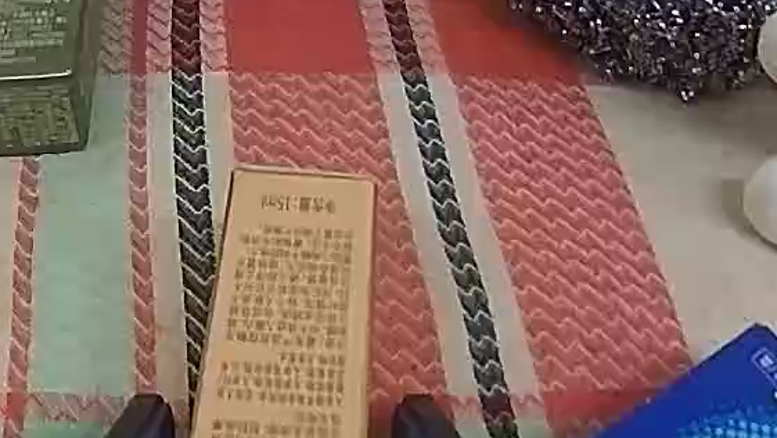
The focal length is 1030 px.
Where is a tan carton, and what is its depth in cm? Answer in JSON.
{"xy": [281, 410], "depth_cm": 13.7}
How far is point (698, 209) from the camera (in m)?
0.21
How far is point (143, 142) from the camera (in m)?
0.21
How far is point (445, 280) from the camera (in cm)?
19.5
